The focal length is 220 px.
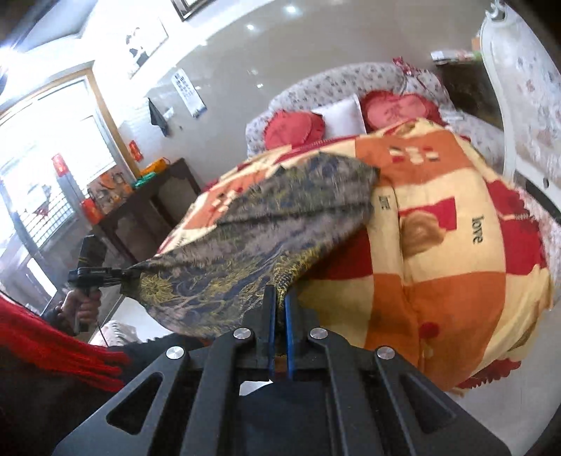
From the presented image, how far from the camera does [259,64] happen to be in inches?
48.46

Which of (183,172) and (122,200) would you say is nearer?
(122,200)

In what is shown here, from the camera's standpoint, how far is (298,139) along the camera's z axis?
3.353 feet

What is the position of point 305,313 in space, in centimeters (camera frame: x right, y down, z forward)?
(1.2, 3.8, 10.1)

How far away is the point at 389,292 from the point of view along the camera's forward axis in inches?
10.14

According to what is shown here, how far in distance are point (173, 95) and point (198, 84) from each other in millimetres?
329

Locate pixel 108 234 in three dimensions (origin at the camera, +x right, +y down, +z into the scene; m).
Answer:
(-1.892, -0.015, 1.813)

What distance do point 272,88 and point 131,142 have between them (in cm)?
193.7

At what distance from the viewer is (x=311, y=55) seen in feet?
3.582

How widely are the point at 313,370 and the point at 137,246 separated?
2664mm

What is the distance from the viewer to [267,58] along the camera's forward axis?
118.2 centimetres

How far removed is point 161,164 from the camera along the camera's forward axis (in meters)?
1.857

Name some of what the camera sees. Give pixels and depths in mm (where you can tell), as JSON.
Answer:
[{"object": "dark cabinet", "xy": [154, 207], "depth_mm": 2419}, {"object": "garment", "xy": [267, 225]}, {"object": "white pillow", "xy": [342, 114], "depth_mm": 969}]

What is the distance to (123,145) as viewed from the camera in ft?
6.726

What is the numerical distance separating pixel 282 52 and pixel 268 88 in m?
0.315

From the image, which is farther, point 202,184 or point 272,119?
point 202,184

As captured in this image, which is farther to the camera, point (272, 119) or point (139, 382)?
point (272, 119)

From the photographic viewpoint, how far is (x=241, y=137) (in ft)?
5.554
